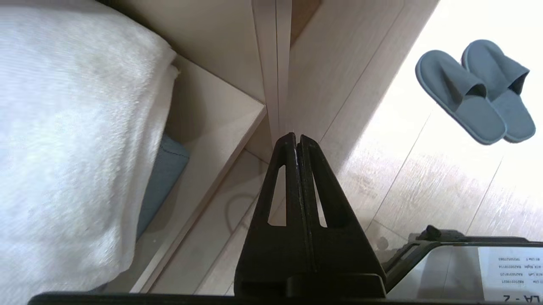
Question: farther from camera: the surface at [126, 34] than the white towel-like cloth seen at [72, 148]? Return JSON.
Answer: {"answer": true}

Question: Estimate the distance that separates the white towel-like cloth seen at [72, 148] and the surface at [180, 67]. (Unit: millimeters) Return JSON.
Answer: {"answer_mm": 137}

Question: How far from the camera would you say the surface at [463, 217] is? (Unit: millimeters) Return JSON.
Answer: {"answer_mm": 632}

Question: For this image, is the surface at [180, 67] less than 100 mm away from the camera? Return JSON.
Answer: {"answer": false}

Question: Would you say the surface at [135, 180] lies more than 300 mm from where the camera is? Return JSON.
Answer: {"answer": false}

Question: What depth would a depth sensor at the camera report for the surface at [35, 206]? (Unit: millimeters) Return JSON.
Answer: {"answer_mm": 125}

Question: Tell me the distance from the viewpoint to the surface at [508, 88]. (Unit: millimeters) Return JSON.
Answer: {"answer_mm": 670}

